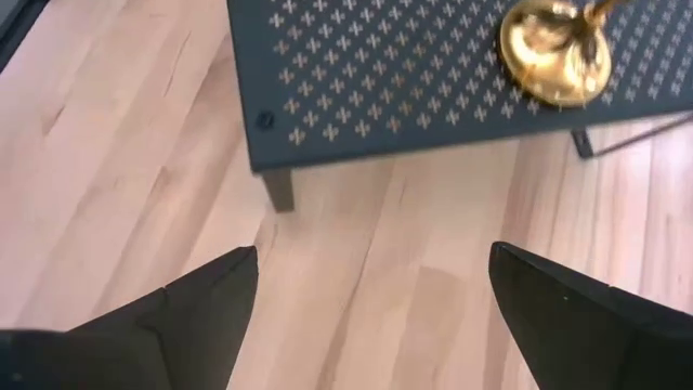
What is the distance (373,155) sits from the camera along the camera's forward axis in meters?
0.173

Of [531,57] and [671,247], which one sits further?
[671,247]

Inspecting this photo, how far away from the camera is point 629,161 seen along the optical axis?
35.3 centimetres

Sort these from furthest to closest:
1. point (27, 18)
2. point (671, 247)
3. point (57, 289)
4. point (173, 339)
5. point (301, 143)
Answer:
1. point (671, 247)
2. point (27, 18)
3. point (57, 289)
4. point (301, 143)
5. point (173, 339)

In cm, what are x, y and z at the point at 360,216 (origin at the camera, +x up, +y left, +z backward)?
(-1.5, -1.4, -30.1)

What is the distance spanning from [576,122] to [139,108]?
0.321m

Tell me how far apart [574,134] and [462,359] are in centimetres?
24.6

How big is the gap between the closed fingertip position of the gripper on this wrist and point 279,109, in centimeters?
9.3

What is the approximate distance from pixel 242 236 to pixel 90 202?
12.0 cm

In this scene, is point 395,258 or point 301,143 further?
point 395,258

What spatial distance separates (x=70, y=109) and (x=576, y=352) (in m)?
0.363

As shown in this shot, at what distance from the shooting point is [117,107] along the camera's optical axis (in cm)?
29.2

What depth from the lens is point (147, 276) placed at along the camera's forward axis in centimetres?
26.7

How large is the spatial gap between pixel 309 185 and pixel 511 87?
0.171m

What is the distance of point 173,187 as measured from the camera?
28.4 centimetres

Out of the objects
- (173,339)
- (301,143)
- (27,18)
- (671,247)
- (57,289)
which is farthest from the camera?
(671,247)

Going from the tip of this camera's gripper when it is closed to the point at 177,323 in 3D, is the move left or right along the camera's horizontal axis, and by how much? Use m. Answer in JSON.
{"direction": "left", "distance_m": 0.039}

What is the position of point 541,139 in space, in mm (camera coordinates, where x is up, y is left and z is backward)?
(58, -196, -344)

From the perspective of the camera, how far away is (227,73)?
1.027 feet

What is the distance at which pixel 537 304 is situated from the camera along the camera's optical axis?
8.4cm

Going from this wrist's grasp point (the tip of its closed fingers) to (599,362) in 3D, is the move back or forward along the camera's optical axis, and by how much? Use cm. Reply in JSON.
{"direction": "back", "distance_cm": 4.2}

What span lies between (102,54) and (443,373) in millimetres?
394

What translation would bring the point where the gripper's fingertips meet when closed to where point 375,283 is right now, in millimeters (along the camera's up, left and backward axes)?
(-52, -16, -181)

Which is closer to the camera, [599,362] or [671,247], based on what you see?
[599,362]

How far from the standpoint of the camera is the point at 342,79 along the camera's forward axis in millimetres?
176

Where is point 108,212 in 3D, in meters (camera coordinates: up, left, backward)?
(-0.012, 0.184, -0.273)

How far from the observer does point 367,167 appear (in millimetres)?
312
